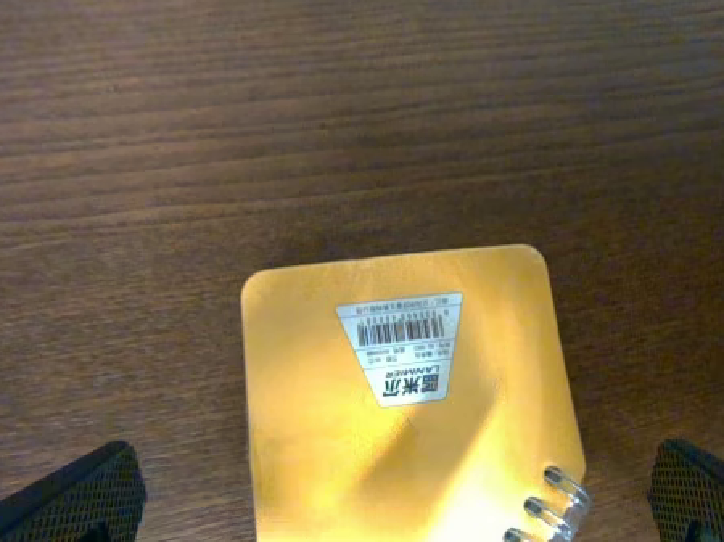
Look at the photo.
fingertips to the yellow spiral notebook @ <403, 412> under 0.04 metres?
yes
